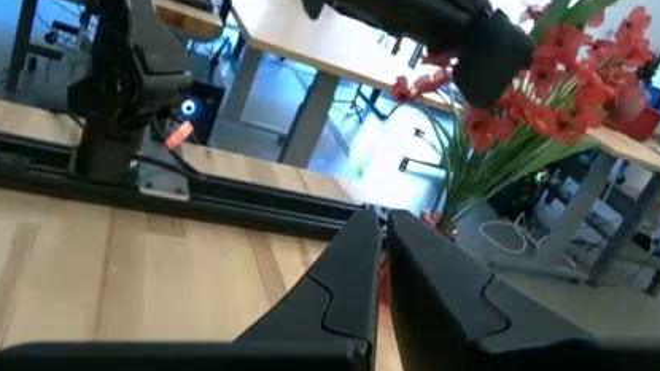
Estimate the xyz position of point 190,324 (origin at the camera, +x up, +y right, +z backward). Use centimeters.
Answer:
(-10.8, -11.0, -42.0)

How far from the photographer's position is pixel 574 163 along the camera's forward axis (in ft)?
10.271

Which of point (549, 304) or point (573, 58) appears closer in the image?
point (573, 58)

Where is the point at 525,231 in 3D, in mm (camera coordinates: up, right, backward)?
(-288, 1240, -3267)

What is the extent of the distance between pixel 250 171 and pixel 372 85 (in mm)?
970

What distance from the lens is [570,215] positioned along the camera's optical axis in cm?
272.3

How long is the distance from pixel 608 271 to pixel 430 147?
160.7 cm

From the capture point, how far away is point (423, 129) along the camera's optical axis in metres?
4.532

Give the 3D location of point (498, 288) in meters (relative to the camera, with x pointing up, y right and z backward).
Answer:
(-0.014, 0.023, -0.072)

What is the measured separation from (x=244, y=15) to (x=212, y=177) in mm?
1189

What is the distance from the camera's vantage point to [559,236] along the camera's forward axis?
2.793 metres

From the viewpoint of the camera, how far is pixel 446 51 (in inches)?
16.21

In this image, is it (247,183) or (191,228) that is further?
(247,183)

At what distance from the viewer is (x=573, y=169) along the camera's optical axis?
313.6cm

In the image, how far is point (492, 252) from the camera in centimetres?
284.1

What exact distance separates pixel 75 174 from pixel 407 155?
339.9cm

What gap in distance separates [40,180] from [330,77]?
133.9 cm

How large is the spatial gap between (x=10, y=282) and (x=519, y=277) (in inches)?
104.90

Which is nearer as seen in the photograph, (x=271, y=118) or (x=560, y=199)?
(x=271, y=118)

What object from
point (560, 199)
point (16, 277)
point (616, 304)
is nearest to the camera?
point (16, 277)

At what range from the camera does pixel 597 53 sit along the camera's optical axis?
0.440 m

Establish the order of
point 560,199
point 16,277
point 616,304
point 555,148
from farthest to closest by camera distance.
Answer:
point 560,199 → point 616,304 → point 555,148 → point 16,277

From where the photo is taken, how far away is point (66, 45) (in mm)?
2700
